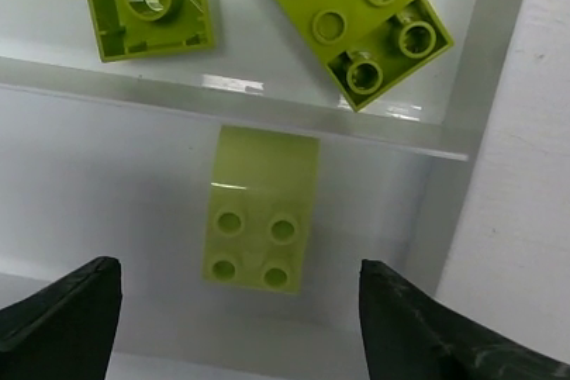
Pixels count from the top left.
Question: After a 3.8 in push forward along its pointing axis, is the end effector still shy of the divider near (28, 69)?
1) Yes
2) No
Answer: 2) No

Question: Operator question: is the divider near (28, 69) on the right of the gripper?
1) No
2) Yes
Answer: 1) No

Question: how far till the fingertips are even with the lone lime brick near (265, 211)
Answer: 2.4 cm

